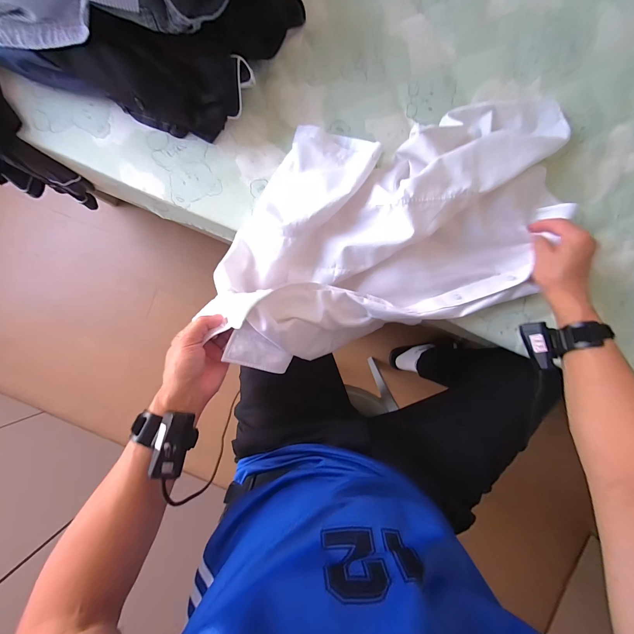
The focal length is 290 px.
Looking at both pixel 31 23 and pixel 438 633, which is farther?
pixel 31 23

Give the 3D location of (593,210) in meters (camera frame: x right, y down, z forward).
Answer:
(0.495, -0.190, 0.517)

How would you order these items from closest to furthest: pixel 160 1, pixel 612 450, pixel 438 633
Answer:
pixel 438 633
pixel 612 450
pixel 160 1

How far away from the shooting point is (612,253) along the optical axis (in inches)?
20.83

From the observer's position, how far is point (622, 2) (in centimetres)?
49.8

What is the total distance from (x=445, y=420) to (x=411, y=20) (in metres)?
0.757

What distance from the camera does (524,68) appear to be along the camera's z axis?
1.674ft

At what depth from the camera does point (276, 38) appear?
1.586ft

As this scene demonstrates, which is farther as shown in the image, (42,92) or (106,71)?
(42,92)

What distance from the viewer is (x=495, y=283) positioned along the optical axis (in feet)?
1.589

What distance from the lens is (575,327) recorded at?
1.289 feet

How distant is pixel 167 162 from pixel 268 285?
297mm

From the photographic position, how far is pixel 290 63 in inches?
20.19

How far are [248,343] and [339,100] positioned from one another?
454 mm

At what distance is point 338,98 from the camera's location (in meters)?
0.512

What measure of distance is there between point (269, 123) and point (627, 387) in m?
0.651

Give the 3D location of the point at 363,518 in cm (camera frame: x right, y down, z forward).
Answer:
(5.3, 22.8, 32.7)

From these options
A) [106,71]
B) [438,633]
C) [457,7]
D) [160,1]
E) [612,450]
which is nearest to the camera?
[438,633]

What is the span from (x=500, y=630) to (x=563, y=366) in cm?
32.1

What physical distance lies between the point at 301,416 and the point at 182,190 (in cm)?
44.3

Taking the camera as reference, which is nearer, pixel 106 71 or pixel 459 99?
pixel 106 71

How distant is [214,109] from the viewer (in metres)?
0.460

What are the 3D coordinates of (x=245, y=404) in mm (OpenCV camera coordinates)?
(-124, 152, 504)
